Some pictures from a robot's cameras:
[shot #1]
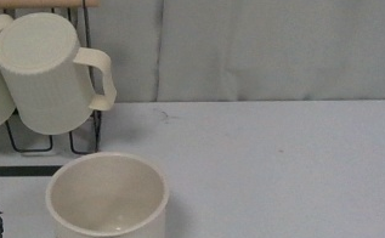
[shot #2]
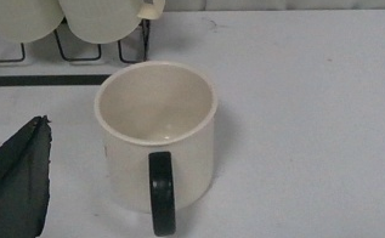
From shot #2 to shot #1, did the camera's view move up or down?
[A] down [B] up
[B] up
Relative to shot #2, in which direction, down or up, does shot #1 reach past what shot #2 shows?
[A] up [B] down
[A] up
